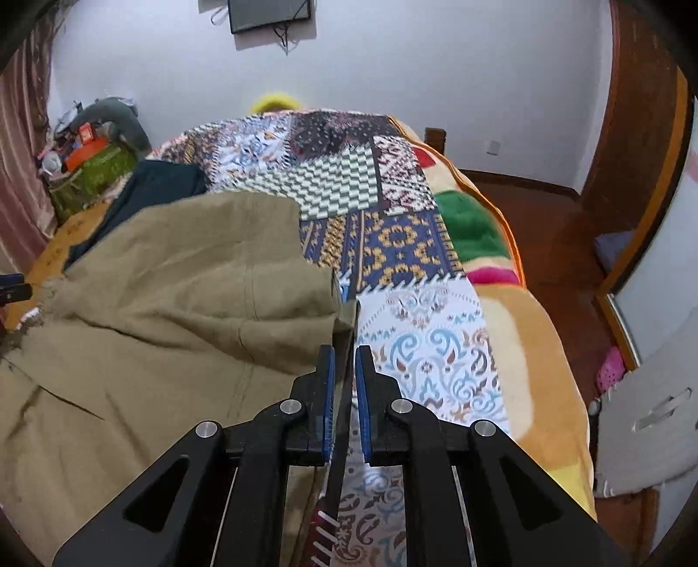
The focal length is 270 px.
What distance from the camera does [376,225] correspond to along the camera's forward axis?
317mm

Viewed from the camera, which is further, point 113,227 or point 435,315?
point 113,227

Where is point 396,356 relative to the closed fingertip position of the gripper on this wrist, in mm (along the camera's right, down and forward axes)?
(37, 10, 51)

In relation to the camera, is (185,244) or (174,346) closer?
(174,346)

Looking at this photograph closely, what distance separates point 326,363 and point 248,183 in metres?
0.457

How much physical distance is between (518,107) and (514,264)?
63.04 inches

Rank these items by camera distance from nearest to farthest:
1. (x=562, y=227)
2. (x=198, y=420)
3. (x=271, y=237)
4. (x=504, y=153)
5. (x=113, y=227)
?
(x=198, y=420) < (x=271, y=237) < (x=113, y=227) < (x=562, y=227) < (x=504, y=153)

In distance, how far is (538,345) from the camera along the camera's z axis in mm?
160

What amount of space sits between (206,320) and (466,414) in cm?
18.1

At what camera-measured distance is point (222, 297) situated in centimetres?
18.8

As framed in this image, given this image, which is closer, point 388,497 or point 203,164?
point 388,497

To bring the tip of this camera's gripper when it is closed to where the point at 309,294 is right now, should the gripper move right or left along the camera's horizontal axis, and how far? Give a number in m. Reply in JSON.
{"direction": "left", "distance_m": 0.023}

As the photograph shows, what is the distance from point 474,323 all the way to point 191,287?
21.9 cm

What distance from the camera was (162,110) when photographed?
1.069m

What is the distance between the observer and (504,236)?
275mm

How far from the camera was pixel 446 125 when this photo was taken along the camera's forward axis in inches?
48.99

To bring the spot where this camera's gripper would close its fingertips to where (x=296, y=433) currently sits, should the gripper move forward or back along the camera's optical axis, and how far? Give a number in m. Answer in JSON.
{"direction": "back", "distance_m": 0.059}

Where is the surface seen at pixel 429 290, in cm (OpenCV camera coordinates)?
(7.1, 0.1, 21.0)

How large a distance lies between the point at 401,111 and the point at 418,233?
1311 millimetres

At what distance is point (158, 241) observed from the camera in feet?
0.746

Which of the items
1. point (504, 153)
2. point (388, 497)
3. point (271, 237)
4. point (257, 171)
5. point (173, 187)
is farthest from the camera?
point (504, 153)

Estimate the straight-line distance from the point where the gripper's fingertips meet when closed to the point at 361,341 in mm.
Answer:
73

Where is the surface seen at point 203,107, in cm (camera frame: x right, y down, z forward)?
(-77.6, -103.1, 111.8)

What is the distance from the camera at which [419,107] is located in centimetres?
117.7

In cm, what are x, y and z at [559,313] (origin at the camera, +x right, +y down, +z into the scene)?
(91.8, 10.1, 85.4)

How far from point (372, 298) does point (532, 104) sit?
1798 millimetres

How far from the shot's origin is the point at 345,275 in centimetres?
27.2
